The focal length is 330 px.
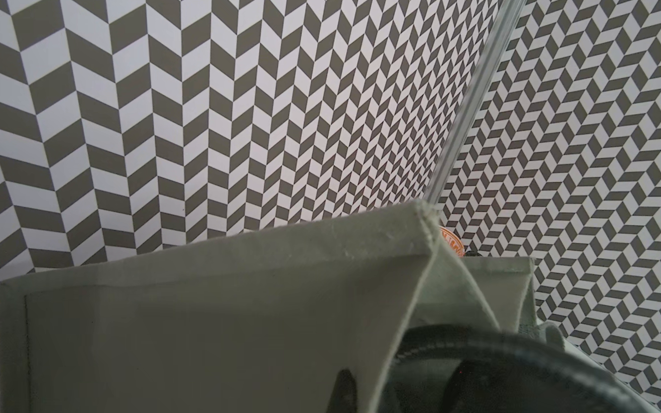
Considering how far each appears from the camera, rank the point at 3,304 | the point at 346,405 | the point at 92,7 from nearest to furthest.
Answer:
the point at 346,405 → the point at 92,7 → the point at 3,304

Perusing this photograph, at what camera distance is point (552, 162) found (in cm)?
63.4

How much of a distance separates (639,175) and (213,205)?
683 millimetres

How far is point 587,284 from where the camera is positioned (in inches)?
25.75

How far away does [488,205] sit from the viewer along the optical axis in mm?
742

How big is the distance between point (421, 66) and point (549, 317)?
0.580m

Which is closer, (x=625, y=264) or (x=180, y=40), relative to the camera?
(x=180, y=40)

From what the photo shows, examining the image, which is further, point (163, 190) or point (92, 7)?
point (163, 190)

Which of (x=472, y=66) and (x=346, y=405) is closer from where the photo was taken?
(x=346, y=405)

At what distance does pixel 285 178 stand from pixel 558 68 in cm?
53.1

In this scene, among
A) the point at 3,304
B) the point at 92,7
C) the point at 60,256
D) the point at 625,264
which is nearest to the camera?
the point at 92,7

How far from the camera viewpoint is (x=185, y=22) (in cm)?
26.0

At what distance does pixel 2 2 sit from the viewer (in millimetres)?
191

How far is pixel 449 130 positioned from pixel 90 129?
2.150ft

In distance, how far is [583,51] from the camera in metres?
0.552

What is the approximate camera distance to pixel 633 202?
56.7cm

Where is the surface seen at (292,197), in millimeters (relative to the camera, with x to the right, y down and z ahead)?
(-52, -12, 474)

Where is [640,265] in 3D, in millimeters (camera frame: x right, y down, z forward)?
(559, 98, 588)

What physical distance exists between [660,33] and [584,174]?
230 millimetres

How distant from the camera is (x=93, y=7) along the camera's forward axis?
0.218m

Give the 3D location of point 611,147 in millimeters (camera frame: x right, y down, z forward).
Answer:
(493, -100, 567)

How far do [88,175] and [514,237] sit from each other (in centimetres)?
75.6

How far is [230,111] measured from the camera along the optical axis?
0.331 metres
